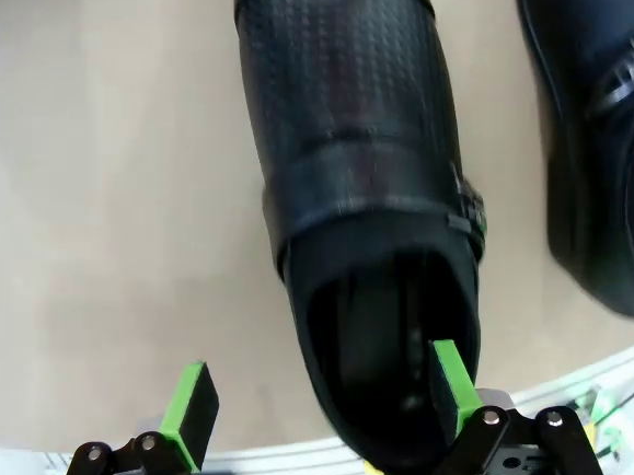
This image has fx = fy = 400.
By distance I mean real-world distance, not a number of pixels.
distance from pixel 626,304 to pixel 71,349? 32.7 cm
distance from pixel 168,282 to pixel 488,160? 18.7 cm
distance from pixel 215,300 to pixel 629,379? 61.0 cm
